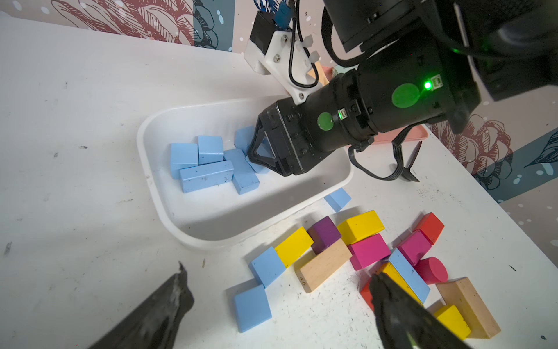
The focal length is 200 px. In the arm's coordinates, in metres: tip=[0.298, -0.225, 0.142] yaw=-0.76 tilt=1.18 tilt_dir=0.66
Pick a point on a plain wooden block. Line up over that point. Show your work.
Plain wooden block: pixel (324, 264)
Going straight down, the gripper lands at: (235, 310)
Offset right in the image ≈ 0.099 m
Offset up in the image ≈ 0.045 m
Image right, in the arm's axes = (cos(yaw), sin(yaw)) = (cos(-0.76), sin(-0.76)) = (0.725, -0.689)
Image up, in the arm's axes = (-sin(yaw), cos(yaw)) = (0.689, 0.725)
Move = offset right × image right + offset up × image up = 0.099 × (0.725, -0.689) + 0.045 × (0.689, 0.725) = (0.103, -0.036) m
Goal = tip + move = (0.298, -0.225) + (0.103, -0.036) = (0.401, -0.261) m
Distance to move = √(0.103² + (-0.036)²) = 0.109 m
Lined up already (within 0.02 m)? 0.109 ≥ 0.02, so no
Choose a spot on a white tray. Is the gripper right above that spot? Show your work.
White tray: pixel (212, 217)
Going straight down, the gripper lands at: (235, 310)
Offset right in the image ≈ -0.037 m
Offset up in the image ≈ 0.086 m
Image right, in the arm's axes = (cos(yaw), sin(yaw)) = (cos(-0.76), sin(-0.76)) = (0.725, -0.689)
Image up, in the arm's axes = (-sin(yaw), cos(yaw)) = (0.689, 0.725)
Move = offset right × image right + offset up × image up = -0.037 × (0.725, -0.689) + 0.086 × (0.689, 0.725) = (0.032, 0.088) m
Goal = tip + move = (0.298, -0.225) + (0.032, 0.088) = (0.330, -0.137) m
Distance to move = √(0.032² + 0.088²) = 0.094 m
Lined up (within 0.02 m)? 0.094 ≥ 0.02, so no
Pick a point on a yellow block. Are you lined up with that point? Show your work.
Yellow block: pixel (291, 249)
Going straight down, the gripper lands at: (235, 310)
Offset right in the image ≈ 0.058 m
Offset up in the image ≈ 0.058 m
Image right, in the arm's axes = (cos(yaw), sin(yaw)) = (cos(-0.76), sin(-0.76)) = (0.725, -0.689)
Image up, in the arm's axes = (-sin(yaw), cos(yaw)) = (0.689, 0.725)
Move = offset right × image right + offset up × image up = 0.058 × (0.725, -0.689) + 0.058 × (0.689, 0.725) = (0.082, 0.002) m
Goal = tip + move = (0.298, -0.225) + (0.082, 0.002) = (0.380, -0.223) m
Distance to move = √(0.082² + 0.002²) = 0.082 m
Lined up (within 0.02 m)? 0.082 ≥ 0.02, so no
